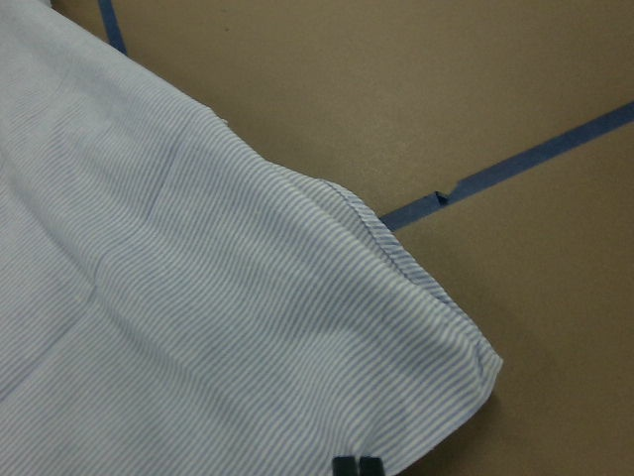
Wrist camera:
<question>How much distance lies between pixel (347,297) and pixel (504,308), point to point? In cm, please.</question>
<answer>6.8</answer>
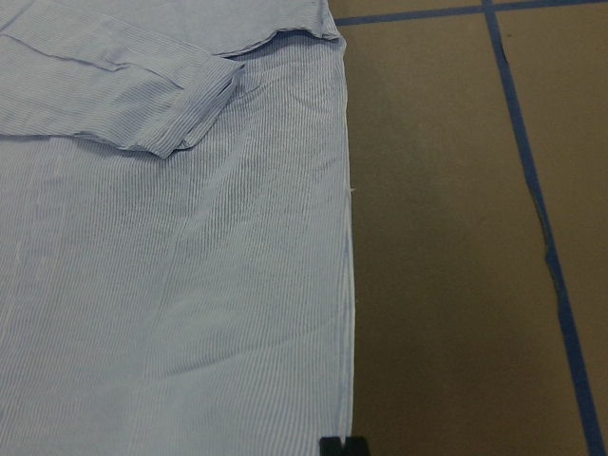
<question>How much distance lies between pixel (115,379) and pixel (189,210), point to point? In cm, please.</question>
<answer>13.5</answer>
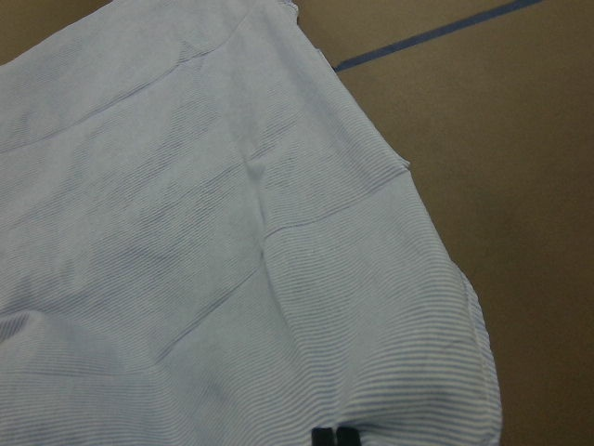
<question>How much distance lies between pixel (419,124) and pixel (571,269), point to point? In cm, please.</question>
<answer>15.1</answer>
